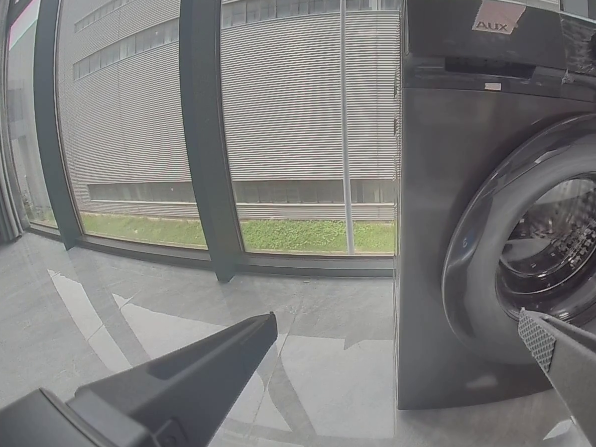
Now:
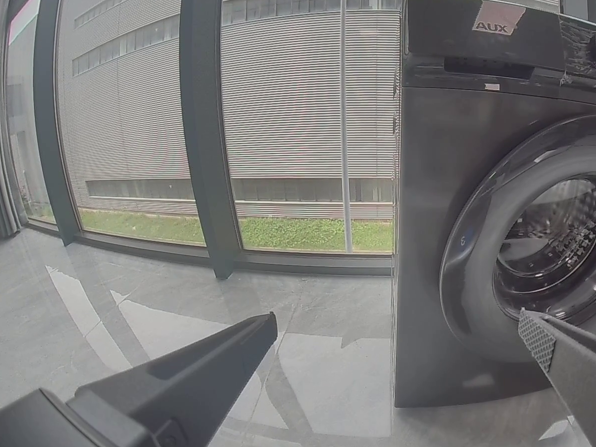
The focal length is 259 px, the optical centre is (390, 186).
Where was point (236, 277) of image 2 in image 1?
[238, 280]
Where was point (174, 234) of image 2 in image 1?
[176, 237]
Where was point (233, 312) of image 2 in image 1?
[235, 315]
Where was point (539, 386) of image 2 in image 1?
[542, 387]
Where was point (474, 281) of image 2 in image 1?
[477, 283]
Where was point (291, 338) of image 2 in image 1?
[293, 341]
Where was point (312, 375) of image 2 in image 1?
[315, 377]
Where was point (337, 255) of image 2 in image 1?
[339, 257]
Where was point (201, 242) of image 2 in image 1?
[203, 245]
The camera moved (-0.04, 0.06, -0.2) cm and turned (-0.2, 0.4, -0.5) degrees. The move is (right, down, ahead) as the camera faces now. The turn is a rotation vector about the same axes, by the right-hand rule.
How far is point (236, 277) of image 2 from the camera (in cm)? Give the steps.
In image 1: (238, 280)
Lens distortion: too large to triangulate
Depth by eye ≈ 100.2 cm
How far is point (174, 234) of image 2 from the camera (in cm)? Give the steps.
In image 1: (176, 237)
Lens distortion: too large to triangulate
Depth by eye ≈ 109.8 cm
